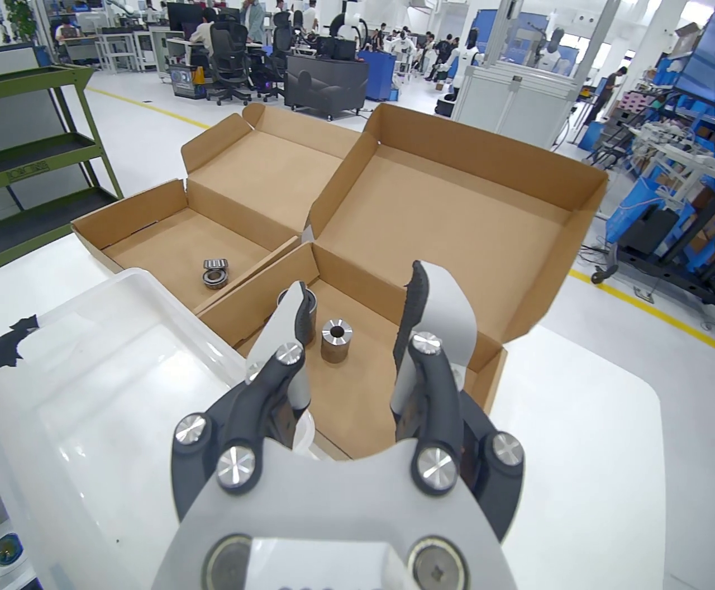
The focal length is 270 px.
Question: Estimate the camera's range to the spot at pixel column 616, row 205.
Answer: around 227.8 centimeters

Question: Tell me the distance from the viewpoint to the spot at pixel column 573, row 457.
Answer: around 29.5 centimeters

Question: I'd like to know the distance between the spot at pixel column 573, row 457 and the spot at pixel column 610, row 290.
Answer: around 169.3 centimeters

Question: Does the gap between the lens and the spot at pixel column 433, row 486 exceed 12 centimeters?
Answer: no

